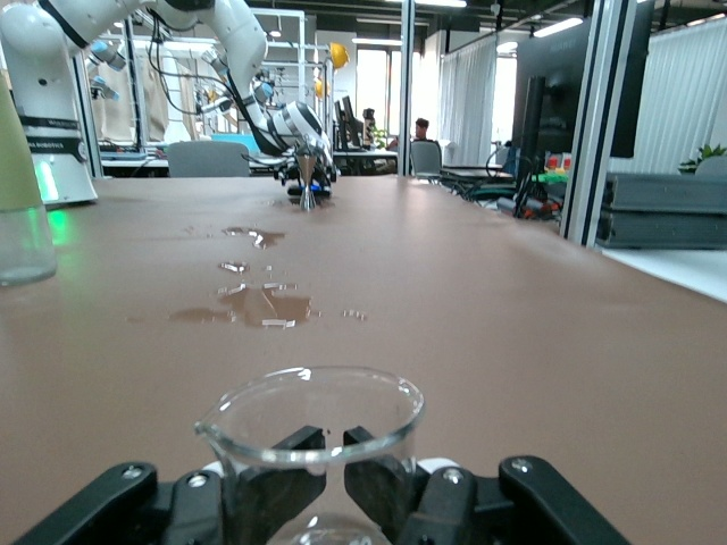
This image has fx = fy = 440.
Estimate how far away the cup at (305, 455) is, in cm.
10.9
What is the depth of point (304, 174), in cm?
101.0
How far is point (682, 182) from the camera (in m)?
0.72
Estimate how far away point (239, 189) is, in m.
1.35
